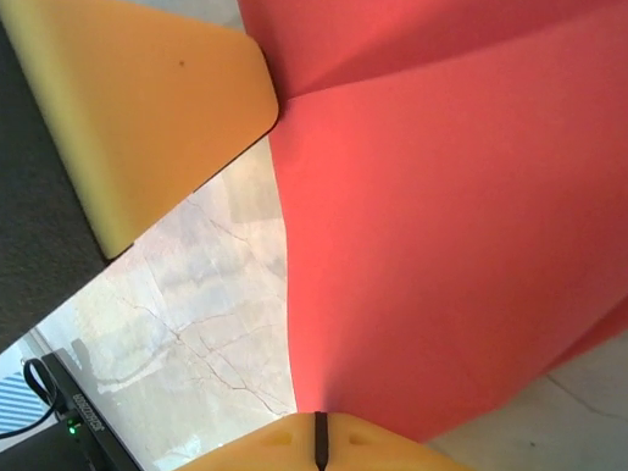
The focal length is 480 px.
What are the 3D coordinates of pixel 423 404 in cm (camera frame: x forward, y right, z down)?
(8.1, 1.9, 2.9)

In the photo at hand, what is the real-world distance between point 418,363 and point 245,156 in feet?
0.176

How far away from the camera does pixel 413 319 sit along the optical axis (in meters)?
0.077

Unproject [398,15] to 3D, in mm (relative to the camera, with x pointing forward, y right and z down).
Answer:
(64, 11, -29)

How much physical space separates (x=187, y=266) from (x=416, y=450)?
90 millimetres

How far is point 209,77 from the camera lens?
7.3 centimetres

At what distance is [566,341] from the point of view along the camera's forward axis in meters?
0.061

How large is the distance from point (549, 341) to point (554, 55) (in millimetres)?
35

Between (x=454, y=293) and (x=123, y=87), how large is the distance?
0.053 metres

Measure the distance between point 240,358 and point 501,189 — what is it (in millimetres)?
94

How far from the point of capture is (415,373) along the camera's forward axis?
3.19 inches

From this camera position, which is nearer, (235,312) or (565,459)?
(565,459)

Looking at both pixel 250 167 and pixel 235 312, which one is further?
pixel 235 312

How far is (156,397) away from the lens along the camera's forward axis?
21.1cm

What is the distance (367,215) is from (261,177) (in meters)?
0.029

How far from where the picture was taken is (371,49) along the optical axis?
0.225 ft

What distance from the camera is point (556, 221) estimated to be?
57mm

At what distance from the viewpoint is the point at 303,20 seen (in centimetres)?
7.6

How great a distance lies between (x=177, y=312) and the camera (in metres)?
0.158

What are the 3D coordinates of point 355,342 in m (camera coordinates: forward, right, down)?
(0.089, 0.008, 0.020)

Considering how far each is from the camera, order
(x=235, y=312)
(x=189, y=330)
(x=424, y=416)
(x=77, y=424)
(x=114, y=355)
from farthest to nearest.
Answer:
(x=77, y=424) > (x=114, y=355) > (x=189, y=330) > (x=235, y=312) > (x=424, y=416)

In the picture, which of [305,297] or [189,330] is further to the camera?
[189,330]

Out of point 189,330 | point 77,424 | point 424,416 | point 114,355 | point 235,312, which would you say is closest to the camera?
point 424,416
